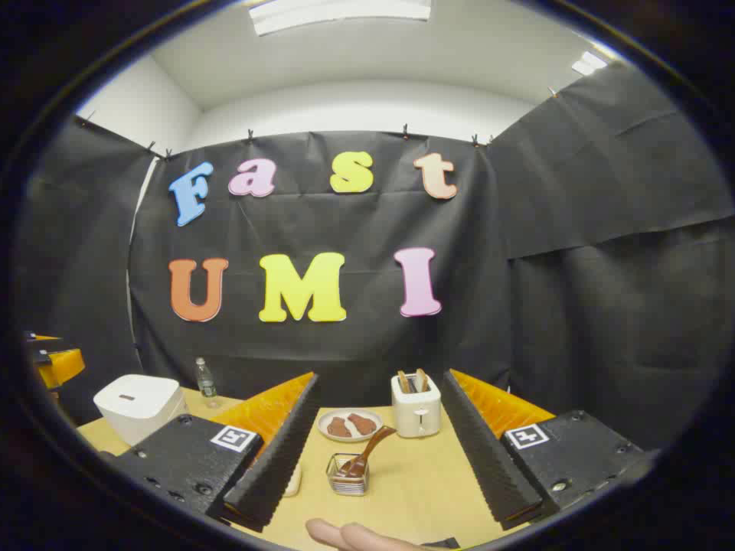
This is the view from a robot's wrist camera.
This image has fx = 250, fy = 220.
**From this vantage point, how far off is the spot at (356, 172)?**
41.5 in.

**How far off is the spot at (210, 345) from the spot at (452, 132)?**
70.9 in.

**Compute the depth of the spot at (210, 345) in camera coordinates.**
33.1 in.

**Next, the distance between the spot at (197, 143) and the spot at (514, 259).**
89.5 in.

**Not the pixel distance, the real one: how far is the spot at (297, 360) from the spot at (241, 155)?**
44.9 in.

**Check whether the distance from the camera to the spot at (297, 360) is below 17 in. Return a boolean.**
False

